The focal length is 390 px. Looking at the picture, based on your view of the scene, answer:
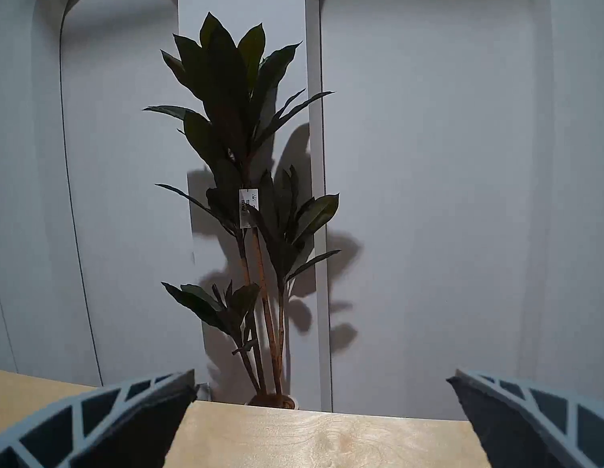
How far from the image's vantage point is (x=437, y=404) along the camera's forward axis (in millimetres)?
1578

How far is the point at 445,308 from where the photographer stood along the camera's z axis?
4.949 ft

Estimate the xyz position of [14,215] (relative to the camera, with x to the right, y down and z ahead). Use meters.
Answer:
(-1.399, -0.106, 1.811)

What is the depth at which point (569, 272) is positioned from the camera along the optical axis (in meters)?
1.187

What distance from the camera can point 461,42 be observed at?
1354 millimetres

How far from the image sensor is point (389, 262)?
5.083 ft

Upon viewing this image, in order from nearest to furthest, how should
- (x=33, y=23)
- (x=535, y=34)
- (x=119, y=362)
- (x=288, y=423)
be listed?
(x=288, y=423) < (x=535, y=34) < (x=33, y=23) < (x=119, y=362)

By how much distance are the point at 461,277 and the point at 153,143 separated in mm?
1430

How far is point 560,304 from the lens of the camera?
1.208 meters

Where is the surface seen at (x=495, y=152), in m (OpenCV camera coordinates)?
(0.706, -0.309, 1.370)

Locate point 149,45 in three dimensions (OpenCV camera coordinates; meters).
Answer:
(-0.670, -0.826, 1.687)

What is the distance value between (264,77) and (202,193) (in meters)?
0.561

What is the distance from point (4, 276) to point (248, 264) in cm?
143.1

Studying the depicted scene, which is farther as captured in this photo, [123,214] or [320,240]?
[123,214]

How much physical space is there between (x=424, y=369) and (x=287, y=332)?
61.1cm

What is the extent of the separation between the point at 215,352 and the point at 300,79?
3.639 ft

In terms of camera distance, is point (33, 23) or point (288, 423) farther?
point (33, 23)

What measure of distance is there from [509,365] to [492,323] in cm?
20.1

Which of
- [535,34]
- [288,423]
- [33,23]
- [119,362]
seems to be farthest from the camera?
[119,362]

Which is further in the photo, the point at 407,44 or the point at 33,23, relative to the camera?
the point at 33,23

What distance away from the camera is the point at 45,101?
1760 millimetres

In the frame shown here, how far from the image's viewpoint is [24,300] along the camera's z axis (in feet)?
6.180

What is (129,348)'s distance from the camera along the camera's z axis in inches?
77.99
